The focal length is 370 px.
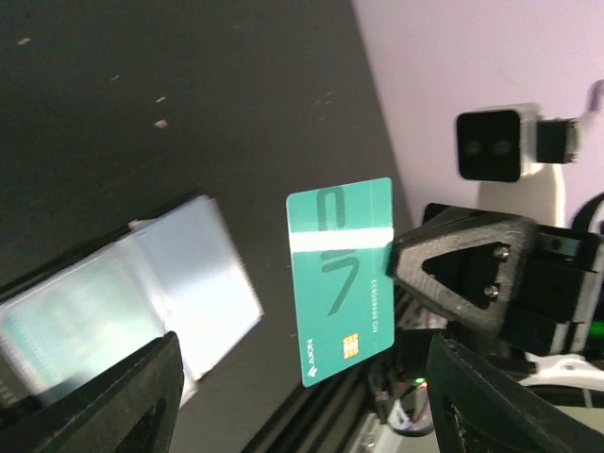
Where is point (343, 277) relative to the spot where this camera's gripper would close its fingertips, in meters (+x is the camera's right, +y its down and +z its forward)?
(0.017, -0.012, 0.067)

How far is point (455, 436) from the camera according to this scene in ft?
0.261

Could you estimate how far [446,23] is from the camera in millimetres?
646

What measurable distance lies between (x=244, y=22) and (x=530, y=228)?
30.5 centimetres

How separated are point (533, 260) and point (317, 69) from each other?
0.360 metres

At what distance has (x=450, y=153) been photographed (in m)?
0.693

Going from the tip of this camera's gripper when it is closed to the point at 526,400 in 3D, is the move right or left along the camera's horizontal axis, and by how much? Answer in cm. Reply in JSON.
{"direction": "right", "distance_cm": 3.6}

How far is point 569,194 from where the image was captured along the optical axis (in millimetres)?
604

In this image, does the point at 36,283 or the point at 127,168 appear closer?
the point at 36,283

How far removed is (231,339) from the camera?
25.3 centimetres

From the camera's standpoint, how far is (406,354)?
1.495 ft

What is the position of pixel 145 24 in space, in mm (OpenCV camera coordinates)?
(-106, -138, 247)

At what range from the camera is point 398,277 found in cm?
17.0

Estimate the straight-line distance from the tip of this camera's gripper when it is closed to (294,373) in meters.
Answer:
0.234

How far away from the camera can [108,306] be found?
0.598 feet

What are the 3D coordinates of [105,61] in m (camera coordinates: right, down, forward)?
(-0.116, -0.099, 0.216)

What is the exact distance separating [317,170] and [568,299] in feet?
0.904

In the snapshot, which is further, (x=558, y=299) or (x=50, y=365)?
(x=558, y=299)

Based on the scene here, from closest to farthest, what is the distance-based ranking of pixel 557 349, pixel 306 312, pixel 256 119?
pixel 306 312 → pixel 557 349 → pixel 256 119

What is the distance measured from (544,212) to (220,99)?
9.55 inches

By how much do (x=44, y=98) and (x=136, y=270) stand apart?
9.7 centimetres

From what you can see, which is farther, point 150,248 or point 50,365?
point 150,248

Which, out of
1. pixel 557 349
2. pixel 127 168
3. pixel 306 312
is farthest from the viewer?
pixel 127 168

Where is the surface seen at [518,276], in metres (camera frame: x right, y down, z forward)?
(0.113, 0.025, 0.193)

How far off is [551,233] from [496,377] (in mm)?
165

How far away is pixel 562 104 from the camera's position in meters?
0.594

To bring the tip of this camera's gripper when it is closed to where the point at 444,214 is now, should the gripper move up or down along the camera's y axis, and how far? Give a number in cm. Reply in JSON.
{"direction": "up", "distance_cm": 4.2}
